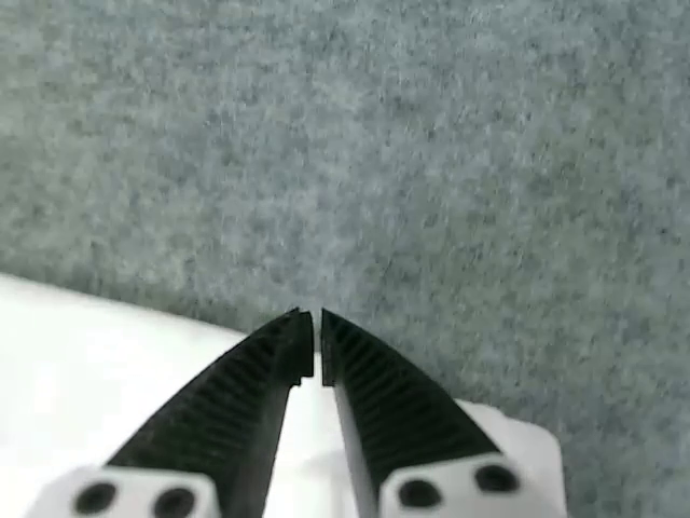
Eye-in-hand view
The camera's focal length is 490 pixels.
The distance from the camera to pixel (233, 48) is 15.4cm.
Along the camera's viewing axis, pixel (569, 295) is 16.6cm out.
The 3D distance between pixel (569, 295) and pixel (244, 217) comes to 11.2cm.
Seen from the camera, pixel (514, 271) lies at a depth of 16.4cm.
